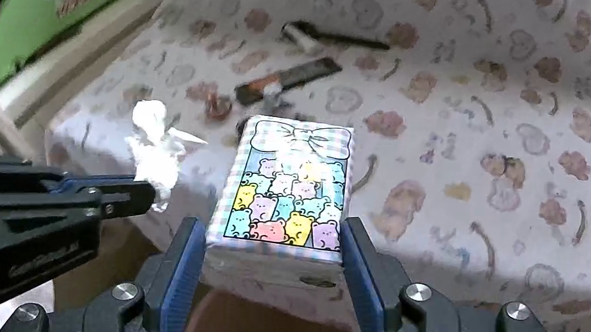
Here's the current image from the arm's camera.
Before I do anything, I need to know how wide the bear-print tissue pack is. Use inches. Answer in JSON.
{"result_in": 1.9}
